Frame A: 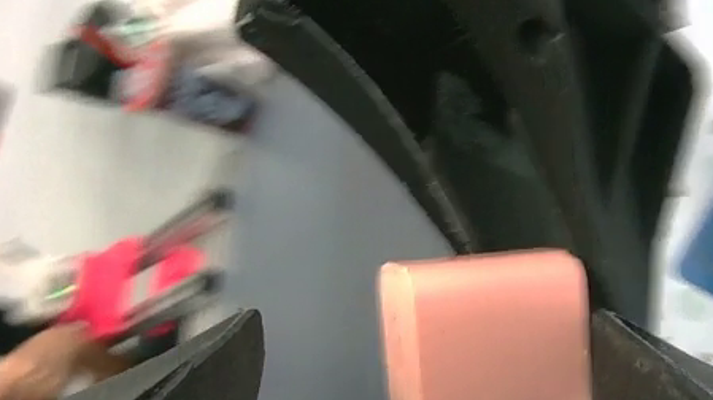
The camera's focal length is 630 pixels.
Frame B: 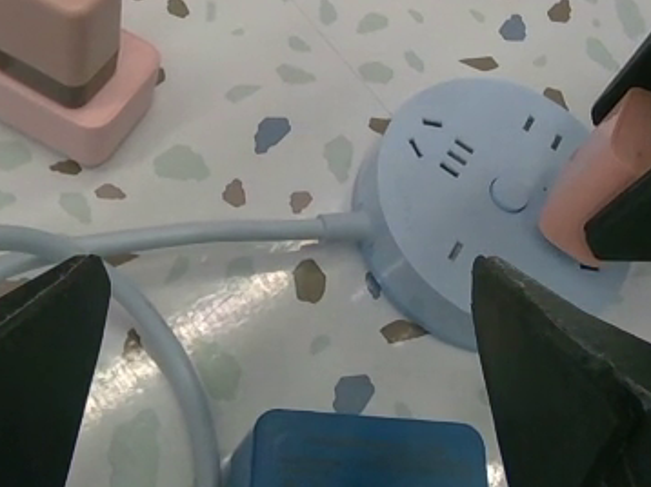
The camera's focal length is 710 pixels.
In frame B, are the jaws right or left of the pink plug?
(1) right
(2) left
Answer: (2)
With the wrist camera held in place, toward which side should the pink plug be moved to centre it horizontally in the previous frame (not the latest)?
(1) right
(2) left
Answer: (2)
